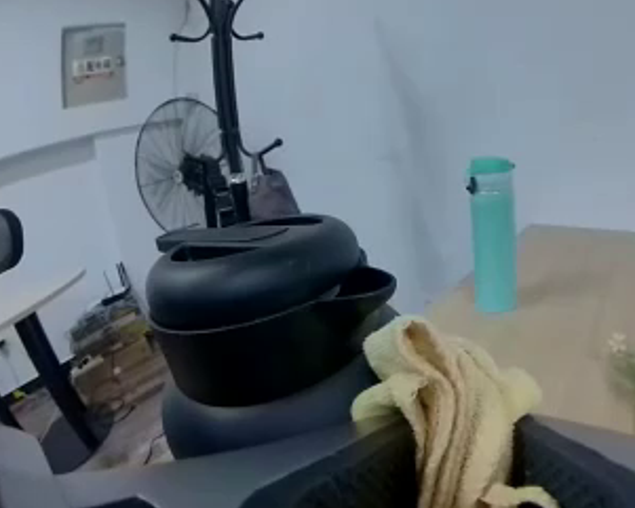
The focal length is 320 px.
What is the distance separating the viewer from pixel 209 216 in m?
0.890

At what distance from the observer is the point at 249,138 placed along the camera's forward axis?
1.933 metres

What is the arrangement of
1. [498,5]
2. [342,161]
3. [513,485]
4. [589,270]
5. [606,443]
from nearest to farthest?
1. [606,443]
2. [513,485]
3. [589,270]
4. [498,5]
5. [342,161]

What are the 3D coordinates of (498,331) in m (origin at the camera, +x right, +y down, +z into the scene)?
(0.233, 0.108, 0.372)

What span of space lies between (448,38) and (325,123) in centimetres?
65.7

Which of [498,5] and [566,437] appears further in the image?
[498,5]

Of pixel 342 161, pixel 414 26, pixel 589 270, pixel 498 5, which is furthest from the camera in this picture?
pixel 342 161

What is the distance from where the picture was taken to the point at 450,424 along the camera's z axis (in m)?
0.087

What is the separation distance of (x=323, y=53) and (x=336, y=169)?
50.3 cm

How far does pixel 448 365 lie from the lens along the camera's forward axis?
0.301 feet

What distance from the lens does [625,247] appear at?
0.493 m

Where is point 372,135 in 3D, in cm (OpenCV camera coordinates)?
(19.0, -46.0, 121.8)

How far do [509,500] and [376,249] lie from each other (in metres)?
1.341

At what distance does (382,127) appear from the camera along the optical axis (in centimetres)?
116.8

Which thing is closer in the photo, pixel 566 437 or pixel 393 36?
pixel 566 437

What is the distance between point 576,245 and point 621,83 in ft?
1.524

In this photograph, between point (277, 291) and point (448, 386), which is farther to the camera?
point (277, 291)

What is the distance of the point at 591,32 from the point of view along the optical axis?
51.9cm

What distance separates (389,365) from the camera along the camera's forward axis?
0.333ft

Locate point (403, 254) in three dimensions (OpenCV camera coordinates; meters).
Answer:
(0.340, 0.000, 1.274)

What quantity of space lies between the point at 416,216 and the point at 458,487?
3.783 ft

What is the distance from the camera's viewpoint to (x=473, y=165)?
38.3 centimetres

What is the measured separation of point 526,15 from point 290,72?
1.109 meters
